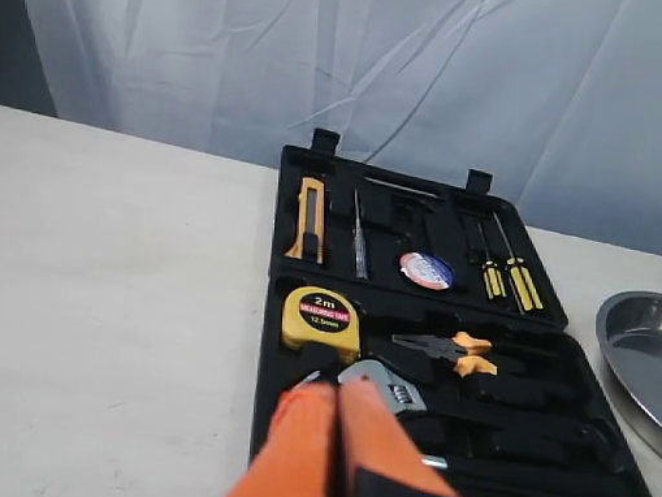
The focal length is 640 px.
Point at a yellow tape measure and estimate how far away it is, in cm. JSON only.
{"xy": [319, 314], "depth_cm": 47.0}
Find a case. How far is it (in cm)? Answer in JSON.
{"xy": [532, 446], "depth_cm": 43.3}
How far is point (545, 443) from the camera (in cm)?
44.1
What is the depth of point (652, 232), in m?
0.886
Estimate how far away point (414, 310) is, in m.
0.510
